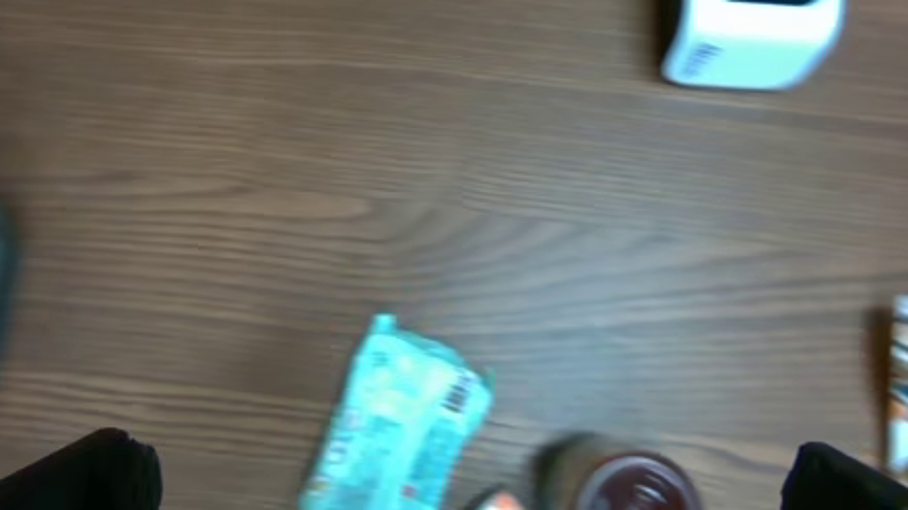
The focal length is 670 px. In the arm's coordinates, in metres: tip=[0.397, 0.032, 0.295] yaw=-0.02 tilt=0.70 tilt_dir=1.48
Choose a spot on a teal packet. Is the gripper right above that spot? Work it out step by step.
Teal packet: at (417, 399)
Where the gripper would land: (431, 420)
Gap right in the image ≈ -0.008 m
Gap up in the image ≈ 0.012 m
Image right, in the arm's axes = (cos(yaw), sin(yaw)) = (cos(-0.02), sin(-0.02)) = (1.000, -0.020)
Image up, in the arm's axes = (-sin(yaw), cos(yaw)) = (0.020, 1.000)
Move = gap right × image right + gap up × image up = -0.008 × (1.000, -0.020) + 0.012 × (0.020, 1.000) = (-0.008, 0.012) m
New position = tip + move = (0.397, 0.032) + (-0.008, 0.012) = (0.389, 0.044) m
Length of the move = √((-0.008)² + 0.012²) = 0.014 m
Lined up (within 0.02 m)? 0.014 < 0.02, so yes
